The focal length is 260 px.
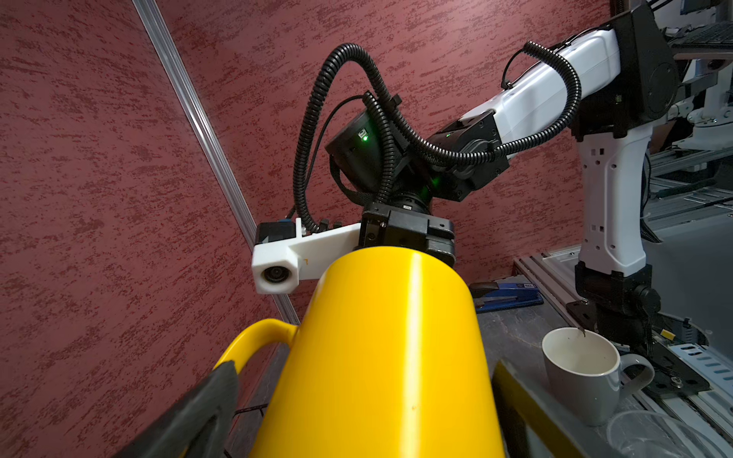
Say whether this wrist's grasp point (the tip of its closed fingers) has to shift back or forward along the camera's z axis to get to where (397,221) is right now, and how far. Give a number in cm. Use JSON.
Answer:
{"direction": "forward", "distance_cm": 7.9}

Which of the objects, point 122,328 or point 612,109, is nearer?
point 612,109

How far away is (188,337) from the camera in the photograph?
1.727ft

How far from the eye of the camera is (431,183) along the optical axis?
258 mm

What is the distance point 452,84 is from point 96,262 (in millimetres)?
774

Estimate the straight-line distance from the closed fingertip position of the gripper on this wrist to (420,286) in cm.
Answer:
3.6

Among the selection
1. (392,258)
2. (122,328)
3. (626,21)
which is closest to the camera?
(392,258)

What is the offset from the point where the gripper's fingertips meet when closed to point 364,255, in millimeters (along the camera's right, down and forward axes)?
(0, -39, 15)

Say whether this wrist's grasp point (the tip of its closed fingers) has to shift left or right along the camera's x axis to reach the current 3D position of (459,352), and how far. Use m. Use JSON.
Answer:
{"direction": "right", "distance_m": 0.031}

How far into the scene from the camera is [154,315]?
1.554 feet

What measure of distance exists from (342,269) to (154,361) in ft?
1.77

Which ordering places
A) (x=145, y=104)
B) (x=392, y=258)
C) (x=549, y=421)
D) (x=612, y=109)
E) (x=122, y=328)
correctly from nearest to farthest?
(x=549, y=421), (x=392, y=258), (x=612, y=109), (x=122, y=328), (x=145, y=104)

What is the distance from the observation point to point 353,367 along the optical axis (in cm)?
7.3

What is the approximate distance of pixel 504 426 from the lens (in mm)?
88

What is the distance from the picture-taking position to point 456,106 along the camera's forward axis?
0.64 meters

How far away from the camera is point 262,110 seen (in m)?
0.69

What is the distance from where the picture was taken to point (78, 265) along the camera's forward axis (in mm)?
386

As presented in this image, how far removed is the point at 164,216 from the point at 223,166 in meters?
0.24

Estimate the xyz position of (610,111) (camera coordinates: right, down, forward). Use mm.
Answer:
(298, -131, 310)

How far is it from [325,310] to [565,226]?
2.727ft

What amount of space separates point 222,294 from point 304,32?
63.7cm

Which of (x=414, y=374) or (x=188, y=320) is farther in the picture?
(x=188, y=320)

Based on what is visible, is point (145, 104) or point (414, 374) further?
point (145, 104)

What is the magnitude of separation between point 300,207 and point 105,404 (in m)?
0.45

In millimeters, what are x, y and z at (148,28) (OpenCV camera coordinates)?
(-527, -457, 628)

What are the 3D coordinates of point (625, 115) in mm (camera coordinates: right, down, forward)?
(304, -121, 299)

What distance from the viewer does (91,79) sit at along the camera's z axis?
470mm
